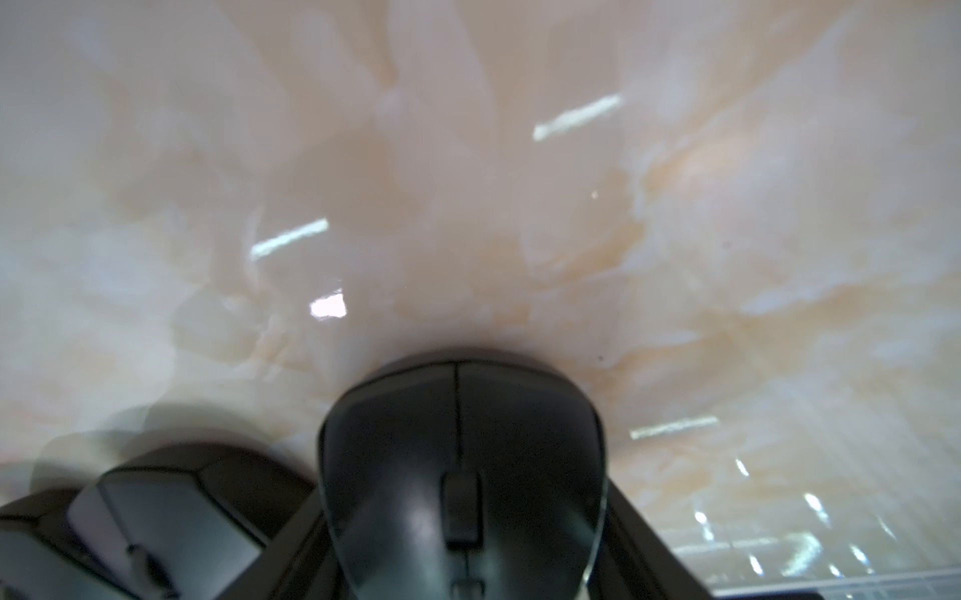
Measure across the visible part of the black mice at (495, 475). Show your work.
Real span ≈ 5.6 cm
Endpoints: (320, 475), (605, 475)
Span in the image = 605 - 320 = 285 px
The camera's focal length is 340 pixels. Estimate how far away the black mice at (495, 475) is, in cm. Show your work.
Distance = focal length * real span / span in the image = 340 * 5.6 / 285 = 6.7 cm
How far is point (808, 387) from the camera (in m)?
0.075
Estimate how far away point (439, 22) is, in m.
0.039
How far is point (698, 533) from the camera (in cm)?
12.2
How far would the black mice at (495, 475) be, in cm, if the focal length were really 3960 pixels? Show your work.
Distance = focal length * real span / span in the image = 3960 * 5.6 / 285 = 77.8 cm
